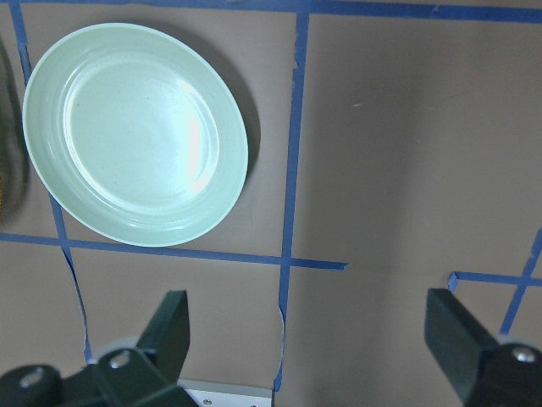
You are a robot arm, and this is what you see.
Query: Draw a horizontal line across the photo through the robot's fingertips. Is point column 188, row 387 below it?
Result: Yes.
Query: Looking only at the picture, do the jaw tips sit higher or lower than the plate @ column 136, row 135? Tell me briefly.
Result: In the picture, the jaw tips appear lower than the plate @ column 136, row 135.
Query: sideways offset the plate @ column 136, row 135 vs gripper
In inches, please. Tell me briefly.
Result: Should be 5.7 inches left.
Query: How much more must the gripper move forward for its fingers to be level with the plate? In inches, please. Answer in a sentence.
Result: I'd say 8.3 inches.
